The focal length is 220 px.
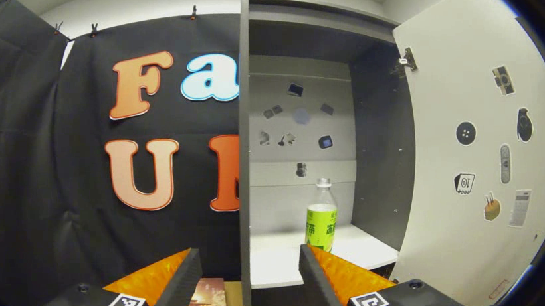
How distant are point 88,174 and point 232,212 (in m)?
0.681

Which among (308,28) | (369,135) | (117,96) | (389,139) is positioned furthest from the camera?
(117,96)

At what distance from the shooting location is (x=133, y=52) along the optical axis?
69.8 centimetres

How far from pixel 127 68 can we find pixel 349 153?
0.966 meters

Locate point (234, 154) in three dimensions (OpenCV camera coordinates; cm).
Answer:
(-13.4, 0.5, 75.0)

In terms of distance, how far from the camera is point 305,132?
647 millimetres

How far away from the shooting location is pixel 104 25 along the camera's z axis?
662 mm

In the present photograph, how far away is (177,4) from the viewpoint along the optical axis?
749 millimetres

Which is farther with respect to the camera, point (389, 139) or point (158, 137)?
point (158, 137)

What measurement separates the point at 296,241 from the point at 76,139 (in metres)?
1.006

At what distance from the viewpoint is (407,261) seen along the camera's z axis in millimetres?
366

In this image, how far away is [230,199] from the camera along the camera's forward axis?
751 mm

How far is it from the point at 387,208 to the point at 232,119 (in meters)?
0.608

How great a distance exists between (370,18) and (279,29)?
0.805 ft

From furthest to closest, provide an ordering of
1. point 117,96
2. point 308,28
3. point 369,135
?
point 117,96, point 369,135, point 308,28

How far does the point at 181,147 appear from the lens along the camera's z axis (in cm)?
73.0

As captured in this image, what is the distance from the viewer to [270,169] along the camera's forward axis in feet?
2.014

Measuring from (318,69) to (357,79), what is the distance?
13.6cm

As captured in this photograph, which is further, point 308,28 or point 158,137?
point 158,137

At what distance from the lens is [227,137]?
74.8 centimetres

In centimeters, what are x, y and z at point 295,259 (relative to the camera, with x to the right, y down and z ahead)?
(6.1, 28.4, 44.0)

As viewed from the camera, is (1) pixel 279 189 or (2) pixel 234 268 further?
(2) pixel 234 268

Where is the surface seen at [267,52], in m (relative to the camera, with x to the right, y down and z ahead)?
(-0.008, -0.354, 0.594)
